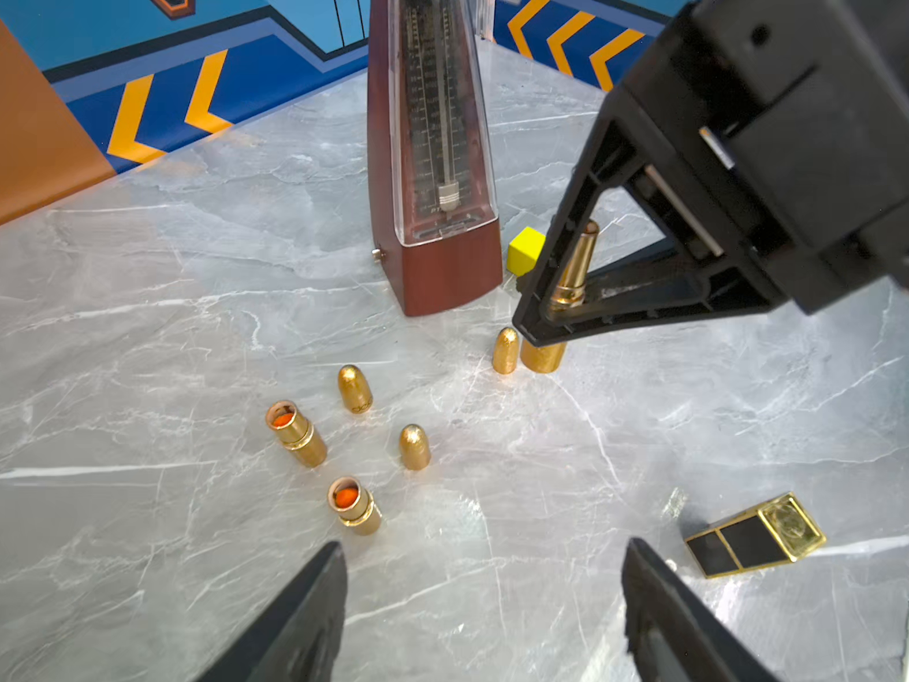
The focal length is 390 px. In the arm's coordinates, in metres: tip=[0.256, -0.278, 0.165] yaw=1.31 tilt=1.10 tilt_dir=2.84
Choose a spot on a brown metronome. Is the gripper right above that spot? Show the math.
Brown metronome: at (433, 180)
Spot straight below the gripper: (468, 607)
Gap right in the image ≈ -0.033 m
Gap up in the image ≈ 0.219 m
Image right, in the arm's axes = (cos(yaw), sin(yaw)) = (cos(1.31), sin(1.31)) = (0.258, 0.966)
Image up, in the arm's axes = (-sin(yaw), cos(yaw)) = (-0.966, 0.258)
Move = gap right × image right + gap up × image up = -0.033 × (0.258, 0.966) + 0.219 × (-0.966, 0.258) = (-0.220, 0.025) m
New position = tip + move = (0.256, -0.278) + (-0.220, 0.025) = (0.036, -0.253) m
Length of the move = √((-0.220)² + 0.025²) = 0.221 m
Lined up (within 0.02 m)? 0.221 ≥ 0.02, so no
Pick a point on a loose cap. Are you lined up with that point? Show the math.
Loose cap: at (505, 351)
Spot straight below the gripper: (468, 607)
Gap right in the image ≈ 0.021 m
Gap up in the image ≈ 0.144 m
Image right, in the arm's axes = (cos(yaw), sin(yaw)) = (cos(1.31), sin(1.31)) = (0.258, 0.966)
Image up, in the arm's axes = (-sin(yaw), cos(yaw)) = (-0.966, 0.258)
Move = gap right × image right + gap up × image up = 0.021 × (0.258, 0.966) + 0.144 × (-0.966, 0.258) = (-0.134, 0.057) m
New position = tip + move = (0.256, -0.278) + (-0.134, 0.057) = (0.122, -0.221) m
Length of the move = √((-0.134)² + 0.057²) = 0.146 m
Lined up (within 0.02 m)? 0.146 ≥ 0.02, so no
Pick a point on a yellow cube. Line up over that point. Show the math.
Yellow cube: at (525, 249)
Spot straight below the gripper: (468, 607)
Gap right in the image ≈ 0.041 m
Gap up in the image ≈ 0.238 m
Image right, in the arm's axes = (cos(yaw), sin(yaw)) = (cos(1.31), sin(1.31)) = (0.258, 0.966)
Image up, in the arm's axes = (-sin(yaw), cos(yaw)) = (-0.966, 0.258)
Move = gap right × image right + gap up × image up = 0.041 × (0.258, 0.966) + 0.238 × (-0.966, 0.258) = (-0.219, 0.101) m
New position = tip + move = (0.256, -0.278) + (-0.219, 0.101) = (0.037, -0.177) m
Length of the move = √((-0.219)² + 0.101²) = 0.241 m
Lined up already (within 0.02 m)? 0.241 ≥ 0.02, so no
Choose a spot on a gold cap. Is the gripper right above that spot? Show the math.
Gold cap: at (354, 390)
Spot straight below the gripper: (468, 607)
Gap right in the image ≈ -0.079 m
Gap up in the image ≈ 0.110 m
Image right, in the arm's axes = (cos(yaw), sin(yaw)) = (cos(1.31), sin(1.31)) = (0.258, 0.966)
Image up, in the arm's axes = (-sin(yaw), cos(yaw)) = (-0.966, 0.258)
Move = gap right × image right + gap up × image up = -0.079 × (0.258, 0.966) + 0.110 × (-0.966, 0.258) = (-0.127, -0.048) m
New position = tip + move = (0.256, -0.278) + (-0.127, -0.048) = (0.129, -0.326) m
Length of the move = √((-0.127)² + (-0.048)²) = 0.136 m
Lined up (within 0.02 m)? 0.136 ≥ 0.02, so no
